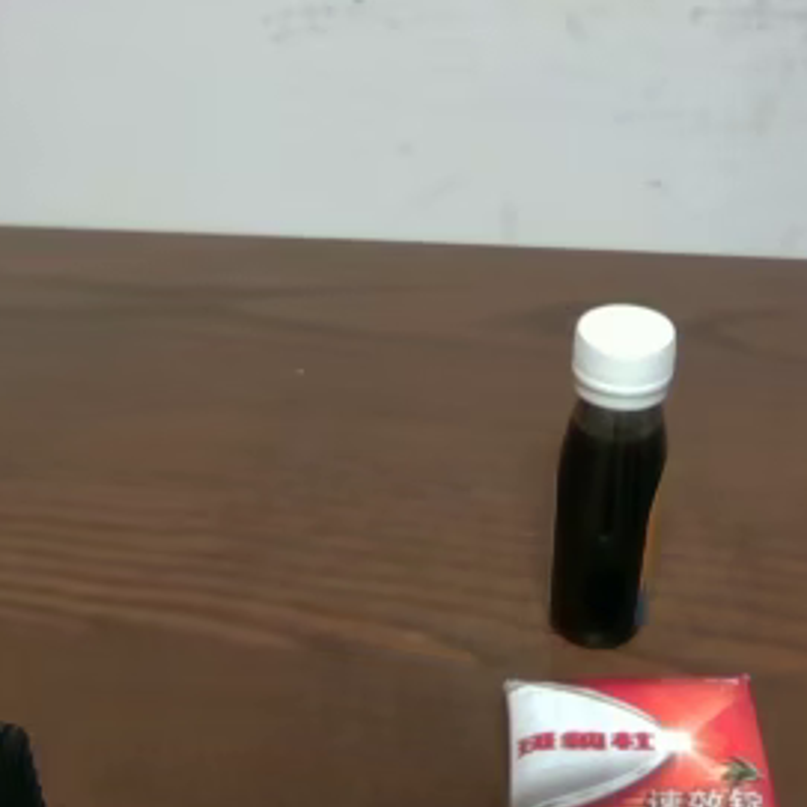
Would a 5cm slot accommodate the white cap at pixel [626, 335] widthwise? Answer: yep
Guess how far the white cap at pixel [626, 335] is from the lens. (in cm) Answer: 28cm
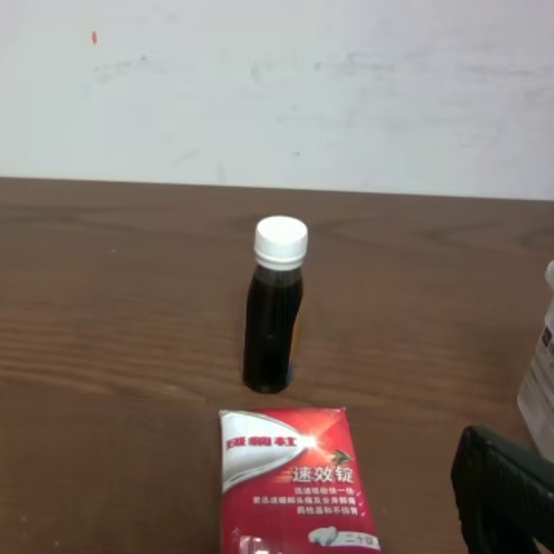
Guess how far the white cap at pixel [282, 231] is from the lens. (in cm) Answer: 28cm
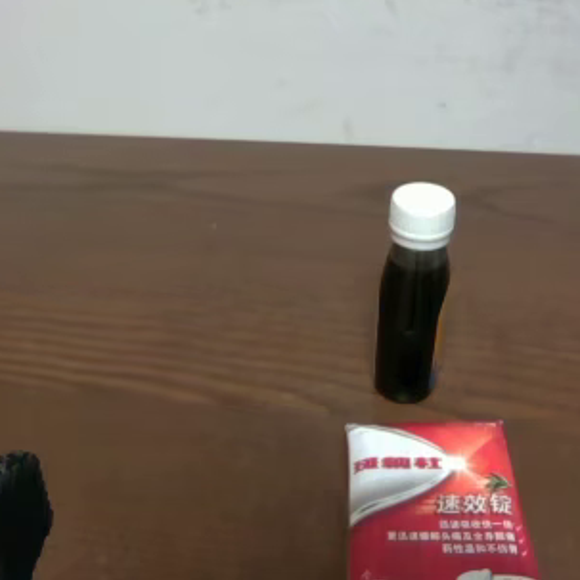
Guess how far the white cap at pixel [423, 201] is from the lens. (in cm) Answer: 28cm
